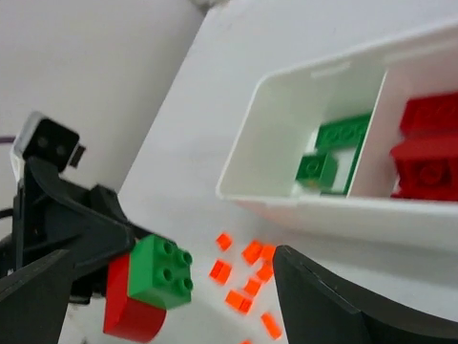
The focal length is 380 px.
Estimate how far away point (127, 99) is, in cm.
80.8
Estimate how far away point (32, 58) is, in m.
0.689
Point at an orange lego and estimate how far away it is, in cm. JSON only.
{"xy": [272, 327], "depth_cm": 35.4}
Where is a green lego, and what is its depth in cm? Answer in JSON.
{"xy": [342, 134], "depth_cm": 38.3}
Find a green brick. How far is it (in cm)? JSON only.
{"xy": [159, 266], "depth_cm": 20.5}
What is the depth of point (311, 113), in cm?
40.2
